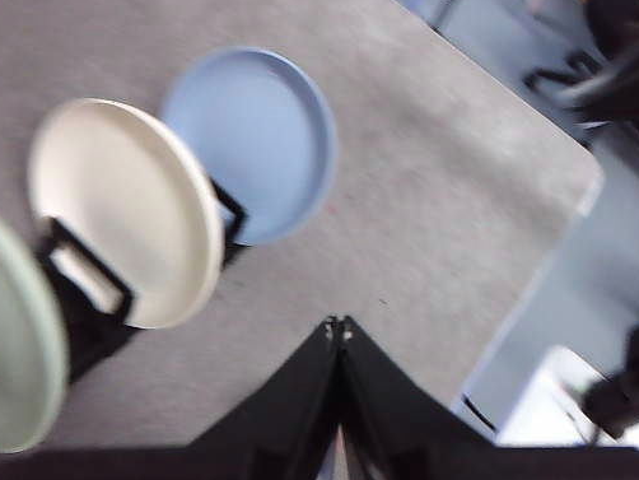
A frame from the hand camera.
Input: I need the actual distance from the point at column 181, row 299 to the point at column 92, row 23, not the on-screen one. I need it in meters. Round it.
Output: About 0.48 m, straight-line.
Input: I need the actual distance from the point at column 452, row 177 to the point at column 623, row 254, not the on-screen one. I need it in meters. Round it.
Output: About 1.50 m, straight-line.
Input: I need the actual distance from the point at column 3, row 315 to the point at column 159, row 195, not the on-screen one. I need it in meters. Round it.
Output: About 0.14 m, straight-line.
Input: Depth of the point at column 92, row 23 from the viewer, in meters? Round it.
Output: 0.77 m, roughly.
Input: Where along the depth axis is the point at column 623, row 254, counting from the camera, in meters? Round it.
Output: Around 2.01 m.
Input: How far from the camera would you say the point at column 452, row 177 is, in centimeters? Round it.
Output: That's 80 cm.
